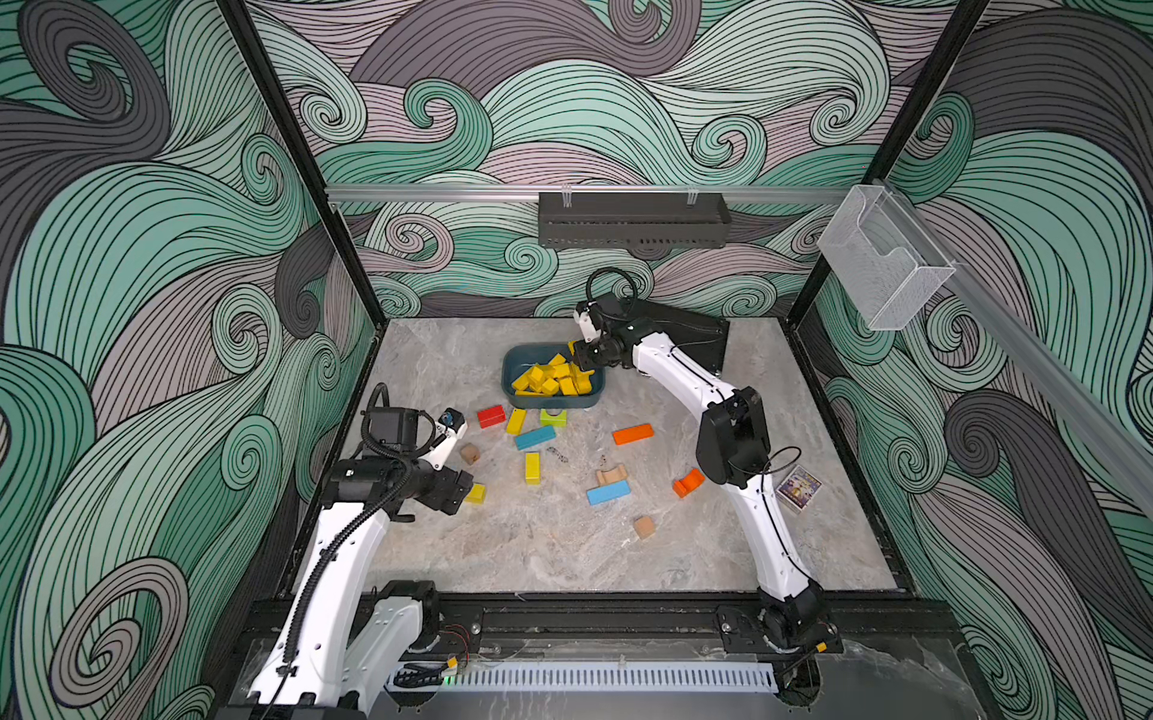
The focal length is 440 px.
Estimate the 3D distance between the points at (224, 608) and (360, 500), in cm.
47.1
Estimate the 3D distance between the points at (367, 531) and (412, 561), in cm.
41.4
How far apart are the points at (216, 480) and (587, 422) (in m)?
0.69
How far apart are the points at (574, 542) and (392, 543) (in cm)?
35.6
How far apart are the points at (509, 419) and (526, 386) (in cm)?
9.9
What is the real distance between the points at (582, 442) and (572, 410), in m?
0.09
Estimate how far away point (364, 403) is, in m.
1.07
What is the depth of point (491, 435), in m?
1.01
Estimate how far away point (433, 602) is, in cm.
66.7
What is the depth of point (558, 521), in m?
0.88
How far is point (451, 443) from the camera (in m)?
0.70
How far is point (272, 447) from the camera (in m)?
0.83
